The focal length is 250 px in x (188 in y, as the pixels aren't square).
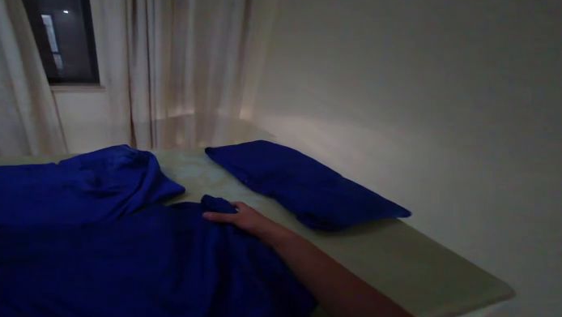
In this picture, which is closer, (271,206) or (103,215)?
(103,215)

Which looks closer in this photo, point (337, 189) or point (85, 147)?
point (337, 189)

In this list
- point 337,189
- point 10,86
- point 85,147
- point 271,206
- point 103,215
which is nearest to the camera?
point 103,215

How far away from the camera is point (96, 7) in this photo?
93.0 cm

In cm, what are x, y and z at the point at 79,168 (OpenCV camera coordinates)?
(-53.5, 4.0, 55.7)

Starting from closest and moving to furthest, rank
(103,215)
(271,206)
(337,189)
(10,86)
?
(103,215) < (271,206) < (337,189) < (10,86)

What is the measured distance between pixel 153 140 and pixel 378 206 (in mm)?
1266

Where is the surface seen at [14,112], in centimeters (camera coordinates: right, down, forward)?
(-134.6, -31.7, 92.8)

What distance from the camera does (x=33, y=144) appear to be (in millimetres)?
1079

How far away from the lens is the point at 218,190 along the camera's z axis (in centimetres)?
68.4

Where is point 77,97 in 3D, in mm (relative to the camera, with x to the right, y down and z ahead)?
(-1142, -469, 1156)

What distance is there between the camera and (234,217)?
469 mm

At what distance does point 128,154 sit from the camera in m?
0.654

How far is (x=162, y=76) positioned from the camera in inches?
50.40

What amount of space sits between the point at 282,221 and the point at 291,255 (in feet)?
0.658

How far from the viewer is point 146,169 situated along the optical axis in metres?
0.604

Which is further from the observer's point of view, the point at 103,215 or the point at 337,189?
the point at 337,189

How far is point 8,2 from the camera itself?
0.665 meters

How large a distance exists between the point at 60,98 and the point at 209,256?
1497mm

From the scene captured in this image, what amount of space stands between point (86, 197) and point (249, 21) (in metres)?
1.494

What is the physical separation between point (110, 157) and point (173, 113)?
99.8 centimetres

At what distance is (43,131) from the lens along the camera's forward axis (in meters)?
1.080

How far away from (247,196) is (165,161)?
322mm
